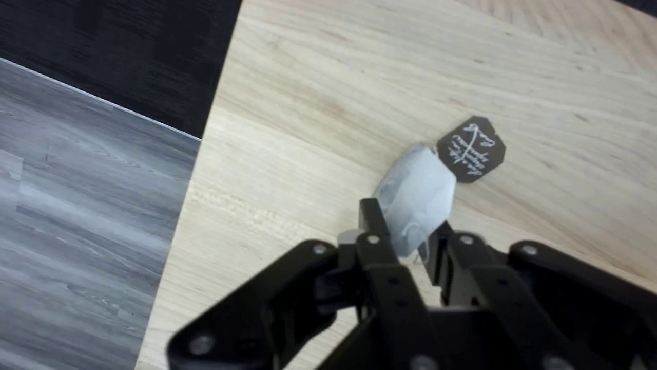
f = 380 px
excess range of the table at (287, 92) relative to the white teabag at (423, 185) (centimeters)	3
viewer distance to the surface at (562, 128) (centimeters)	18
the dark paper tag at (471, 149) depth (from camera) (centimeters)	18
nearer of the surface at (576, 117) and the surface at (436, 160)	surface at (436, 160)
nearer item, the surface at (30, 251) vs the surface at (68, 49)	surface at (68, 49)
